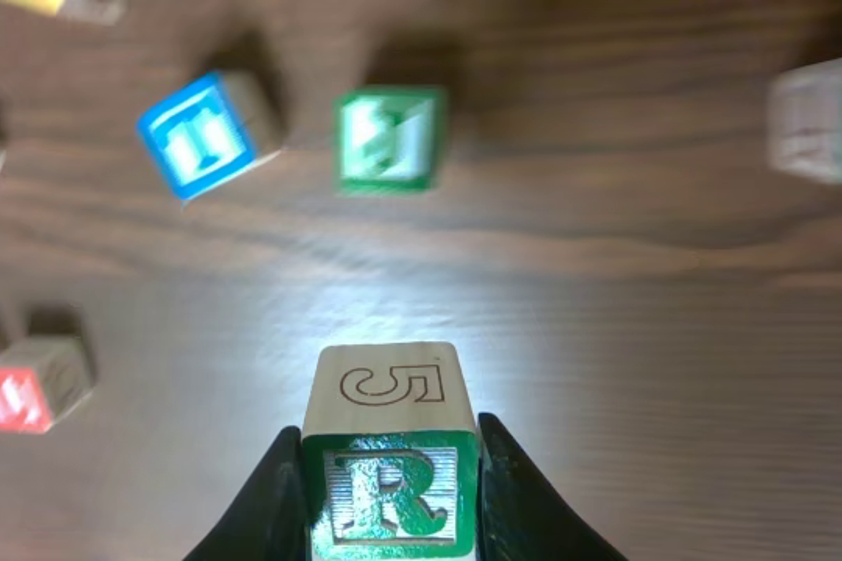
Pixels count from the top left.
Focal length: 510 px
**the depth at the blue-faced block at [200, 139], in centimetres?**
16.2 centimetres.

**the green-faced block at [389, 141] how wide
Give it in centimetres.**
3.3 centimetres

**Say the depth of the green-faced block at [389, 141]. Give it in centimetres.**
The green-faced block at [389, 141] sits about 15.2 centimetres away.

